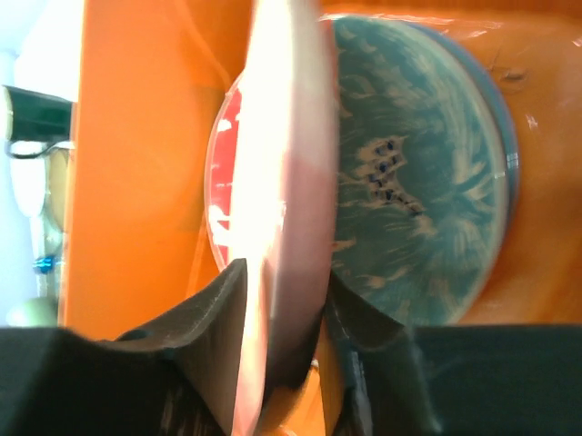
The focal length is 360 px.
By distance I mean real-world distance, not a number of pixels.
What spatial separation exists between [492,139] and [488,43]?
0.229 ft

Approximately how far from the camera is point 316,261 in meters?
0.112

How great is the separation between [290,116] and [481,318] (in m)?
0.173

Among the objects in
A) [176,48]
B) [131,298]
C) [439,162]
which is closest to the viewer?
[439,162]

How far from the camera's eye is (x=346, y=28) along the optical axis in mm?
207

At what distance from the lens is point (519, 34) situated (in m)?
0.184

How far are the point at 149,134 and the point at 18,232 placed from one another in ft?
2.812

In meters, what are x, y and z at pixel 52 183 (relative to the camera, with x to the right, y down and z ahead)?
(-0.397, -0.061, 0.581)

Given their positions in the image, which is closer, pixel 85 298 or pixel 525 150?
pixel 525 150

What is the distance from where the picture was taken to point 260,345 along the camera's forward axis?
120 millimetres

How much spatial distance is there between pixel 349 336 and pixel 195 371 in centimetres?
3.6

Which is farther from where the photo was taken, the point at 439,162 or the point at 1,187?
the point at 1,187

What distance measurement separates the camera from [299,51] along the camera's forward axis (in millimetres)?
113

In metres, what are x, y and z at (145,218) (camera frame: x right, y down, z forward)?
(-0.114, -0.001, 0.274)

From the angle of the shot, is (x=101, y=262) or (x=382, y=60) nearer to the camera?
(x=382, y=60)

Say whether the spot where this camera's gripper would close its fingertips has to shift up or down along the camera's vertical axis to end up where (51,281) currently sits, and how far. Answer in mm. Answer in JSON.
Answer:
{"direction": "down", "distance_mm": 118}

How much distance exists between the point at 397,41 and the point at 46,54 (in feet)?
2.696

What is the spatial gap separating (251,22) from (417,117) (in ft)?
0.439

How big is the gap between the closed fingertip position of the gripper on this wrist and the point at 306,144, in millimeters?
59

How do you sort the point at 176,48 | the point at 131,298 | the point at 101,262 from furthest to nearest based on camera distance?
1. the point at 131,298
2. the point at 101,262
3. the point at 176,48

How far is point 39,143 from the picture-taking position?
603mm

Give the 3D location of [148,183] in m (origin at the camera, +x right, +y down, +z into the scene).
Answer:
(-0.108, -0.027, 0.265)

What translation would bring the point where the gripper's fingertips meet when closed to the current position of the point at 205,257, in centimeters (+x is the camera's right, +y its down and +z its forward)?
(-7.5, 1.5, 18.0)

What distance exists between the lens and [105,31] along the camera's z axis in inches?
7.95

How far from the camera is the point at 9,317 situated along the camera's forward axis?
86.1 centimetres

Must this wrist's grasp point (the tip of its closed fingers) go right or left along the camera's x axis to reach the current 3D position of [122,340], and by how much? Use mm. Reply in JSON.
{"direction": "left", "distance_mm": 27}

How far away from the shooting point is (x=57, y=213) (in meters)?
0.580
